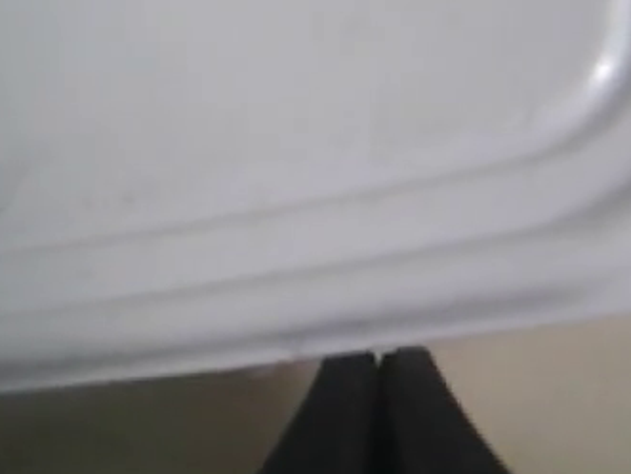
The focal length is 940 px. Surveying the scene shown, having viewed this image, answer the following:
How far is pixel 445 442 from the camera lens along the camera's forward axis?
9.3 centimetres

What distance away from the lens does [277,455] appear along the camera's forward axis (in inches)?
3.64

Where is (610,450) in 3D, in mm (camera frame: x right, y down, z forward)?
(43, 31, 138)

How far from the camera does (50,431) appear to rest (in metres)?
0.18

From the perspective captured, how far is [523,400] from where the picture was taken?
0.14 meters

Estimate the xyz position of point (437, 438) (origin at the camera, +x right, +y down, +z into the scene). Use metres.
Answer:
(0.012, 0.020, 0.093)

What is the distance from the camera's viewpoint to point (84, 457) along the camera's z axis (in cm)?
17.8

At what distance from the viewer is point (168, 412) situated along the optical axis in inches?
6.81

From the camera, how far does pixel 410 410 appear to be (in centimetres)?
9.9

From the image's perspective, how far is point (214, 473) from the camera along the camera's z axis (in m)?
0.17

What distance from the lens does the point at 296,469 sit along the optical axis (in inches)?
3.52
